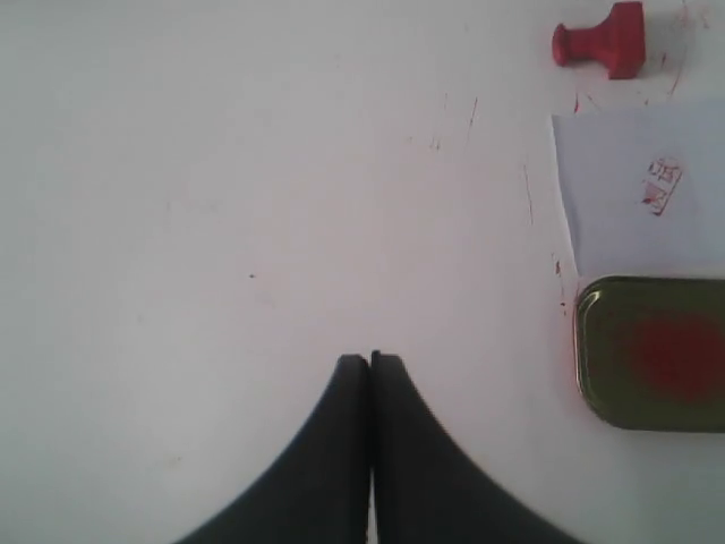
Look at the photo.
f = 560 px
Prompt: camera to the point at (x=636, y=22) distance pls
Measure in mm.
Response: Approx. 351mm

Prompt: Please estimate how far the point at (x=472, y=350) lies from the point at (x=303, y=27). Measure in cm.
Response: Approx. 24.3cm

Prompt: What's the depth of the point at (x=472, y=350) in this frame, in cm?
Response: Approx. 32.7cm

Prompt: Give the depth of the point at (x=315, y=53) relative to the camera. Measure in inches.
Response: Approx. 14.9in

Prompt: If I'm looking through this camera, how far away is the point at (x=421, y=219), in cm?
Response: Approx. 34.8cm

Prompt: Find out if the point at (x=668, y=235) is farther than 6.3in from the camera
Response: Yes

